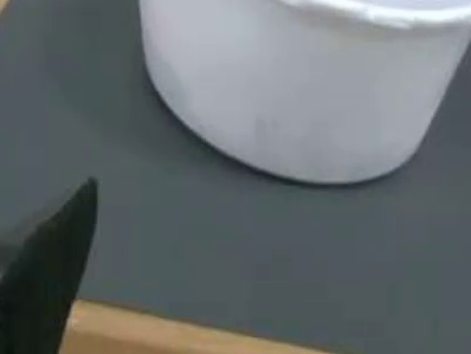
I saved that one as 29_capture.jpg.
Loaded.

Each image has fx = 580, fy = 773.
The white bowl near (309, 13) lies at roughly 26 centimetres from the camera.
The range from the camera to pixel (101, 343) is 24 centimetres.
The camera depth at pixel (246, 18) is 27 centimetres.
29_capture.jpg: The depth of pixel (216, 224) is 29 centimetres.
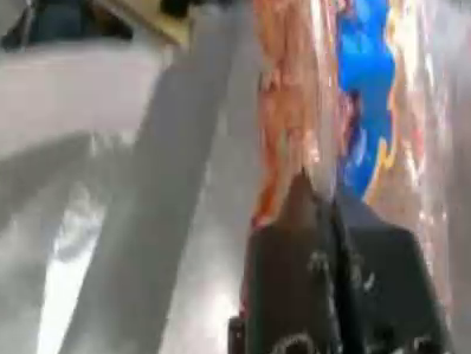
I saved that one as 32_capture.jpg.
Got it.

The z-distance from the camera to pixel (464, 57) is 26 centimetres.
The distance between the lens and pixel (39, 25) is 173 centimetres.
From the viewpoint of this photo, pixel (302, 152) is 14 centimetres away.
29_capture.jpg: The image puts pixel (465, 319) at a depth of 28 centimetres.
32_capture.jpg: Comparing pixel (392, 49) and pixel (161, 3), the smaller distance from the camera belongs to pixel (392, 49).
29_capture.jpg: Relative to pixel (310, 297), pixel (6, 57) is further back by 8 centimetres.
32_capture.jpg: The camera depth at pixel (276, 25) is 14 centimetres.
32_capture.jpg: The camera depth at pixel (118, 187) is 27 centimetres.
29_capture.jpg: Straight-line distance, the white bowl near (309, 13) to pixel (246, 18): 3 centimetres.
